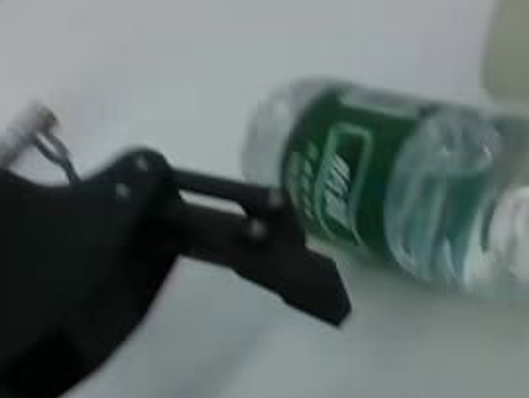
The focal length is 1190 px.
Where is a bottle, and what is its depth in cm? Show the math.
Position in the image: (461, 196)
Edges: (468, 294), (502, 118)
Size in pixels = sqrt((502 - 468)**2 + (294 - 118)**2) = 179 px
True size ~ 5.6 cm
Depth = focal length * true size / size in pixels = 1190 * 5.6 / 179 = 37.2 cm
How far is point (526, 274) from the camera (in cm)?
36.0
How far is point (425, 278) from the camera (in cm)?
39.6
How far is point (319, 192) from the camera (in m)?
0.407
